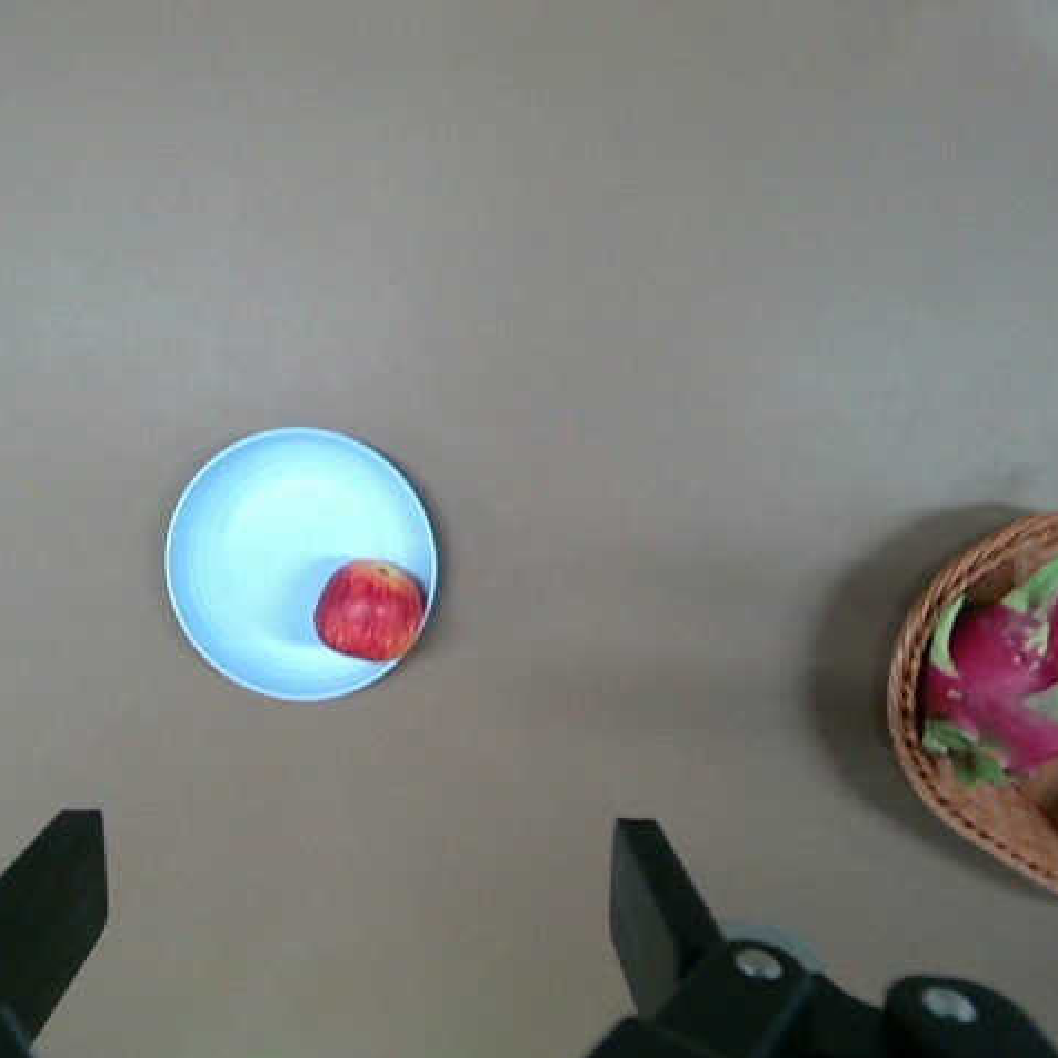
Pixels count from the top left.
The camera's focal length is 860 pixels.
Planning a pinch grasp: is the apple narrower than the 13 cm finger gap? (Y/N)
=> Y
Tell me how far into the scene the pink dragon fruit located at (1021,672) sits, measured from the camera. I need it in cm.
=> 52.1
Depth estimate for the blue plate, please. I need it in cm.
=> 63.8
